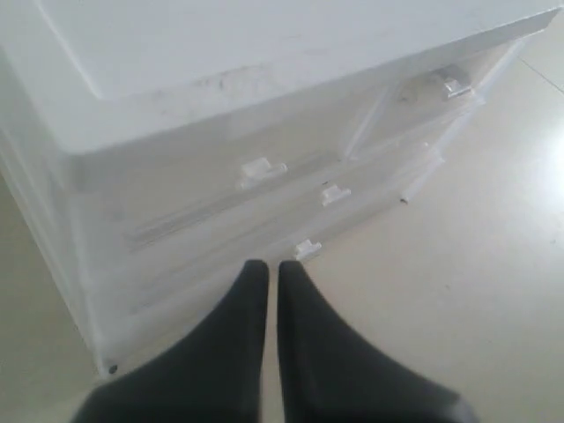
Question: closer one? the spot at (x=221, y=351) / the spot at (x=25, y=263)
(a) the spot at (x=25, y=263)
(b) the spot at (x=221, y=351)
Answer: b

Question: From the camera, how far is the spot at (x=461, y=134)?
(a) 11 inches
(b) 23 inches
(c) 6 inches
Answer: b

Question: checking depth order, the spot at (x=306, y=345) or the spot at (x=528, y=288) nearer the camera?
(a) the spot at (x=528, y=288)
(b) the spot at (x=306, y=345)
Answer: b

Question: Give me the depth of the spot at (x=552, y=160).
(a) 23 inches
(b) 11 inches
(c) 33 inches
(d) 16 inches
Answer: a

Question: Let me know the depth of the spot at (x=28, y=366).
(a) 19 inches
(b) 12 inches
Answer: b

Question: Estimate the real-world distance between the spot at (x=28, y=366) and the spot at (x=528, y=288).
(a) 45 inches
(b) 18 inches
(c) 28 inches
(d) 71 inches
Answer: b

